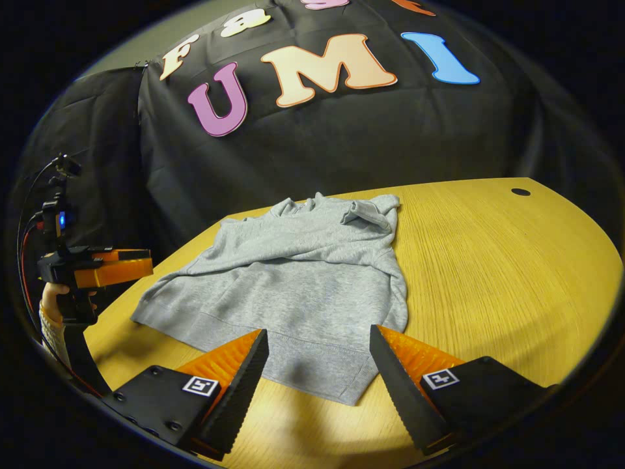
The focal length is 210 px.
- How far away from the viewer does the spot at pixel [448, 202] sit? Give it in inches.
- 15.1 in.
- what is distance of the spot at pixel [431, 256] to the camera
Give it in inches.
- 9.5 in.
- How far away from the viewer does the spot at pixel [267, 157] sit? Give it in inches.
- 25.8 in.
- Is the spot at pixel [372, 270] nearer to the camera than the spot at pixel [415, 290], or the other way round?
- The spot at pixel [415, 290].
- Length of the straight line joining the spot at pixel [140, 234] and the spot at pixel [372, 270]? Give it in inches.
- 40.9 in.
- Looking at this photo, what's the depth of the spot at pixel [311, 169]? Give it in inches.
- 25.4 in.
